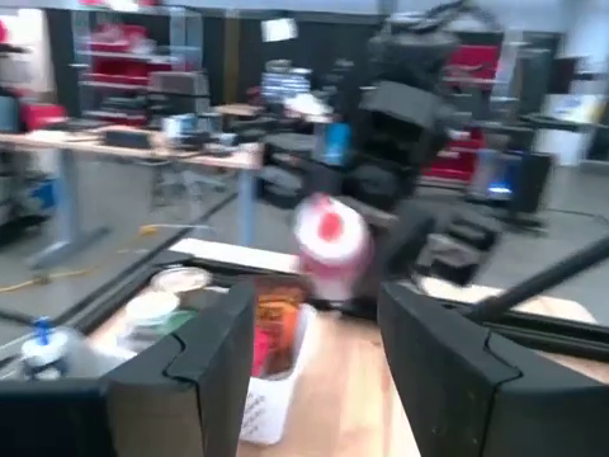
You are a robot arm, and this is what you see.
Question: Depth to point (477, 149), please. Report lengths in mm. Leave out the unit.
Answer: 4059

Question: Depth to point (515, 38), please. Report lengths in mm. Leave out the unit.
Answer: 4359

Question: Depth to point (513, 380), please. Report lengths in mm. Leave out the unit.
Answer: 59

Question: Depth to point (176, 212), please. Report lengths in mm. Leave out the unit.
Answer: 3411

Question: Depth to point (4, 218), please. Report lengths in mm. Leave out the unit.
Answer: 2551

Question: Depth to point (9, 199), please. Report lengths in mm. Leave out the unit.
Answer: 2582

